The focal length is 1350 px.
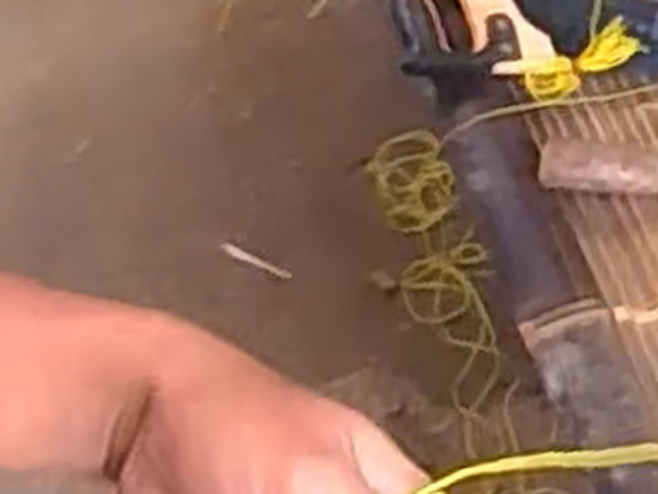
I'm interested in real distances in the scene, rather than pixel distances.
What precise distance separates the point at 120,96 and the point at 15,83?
0.133 meters

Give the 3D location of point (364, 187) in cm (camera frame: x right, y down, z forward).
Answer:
(4.4, -7.3, 166.7)

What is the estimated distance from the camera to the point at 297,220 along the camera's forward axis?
66.17 inches

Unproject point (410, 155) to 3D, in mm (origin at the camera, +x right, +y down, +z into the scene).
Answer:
(99, -110, 1649)

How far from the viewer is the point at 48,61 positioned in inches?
68.80

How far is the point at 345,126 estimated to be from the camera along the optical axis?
1669mm

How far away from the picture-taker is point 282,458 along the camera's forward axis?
1.260ft

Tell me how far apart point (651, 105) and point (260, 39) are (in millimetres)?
601

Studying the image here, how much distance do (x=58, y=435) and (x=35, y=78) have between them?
137.9 cm

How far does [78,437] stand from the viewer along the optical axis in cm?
42.4

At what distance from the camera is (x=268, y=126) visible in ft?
5.547

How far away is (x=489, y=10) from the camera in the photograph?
4.168 ft

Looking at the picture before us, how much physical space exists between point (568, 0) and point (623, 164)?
180mm

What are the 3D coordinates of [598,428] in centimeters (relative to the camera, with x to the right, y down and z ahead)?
(23.0, 15.5, 113.6)

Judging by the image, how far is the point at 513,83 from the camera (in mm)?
1246

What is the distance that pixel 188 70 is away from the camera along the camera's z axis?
171.1cm

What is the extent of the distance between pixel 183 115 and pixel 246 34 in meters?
0.126
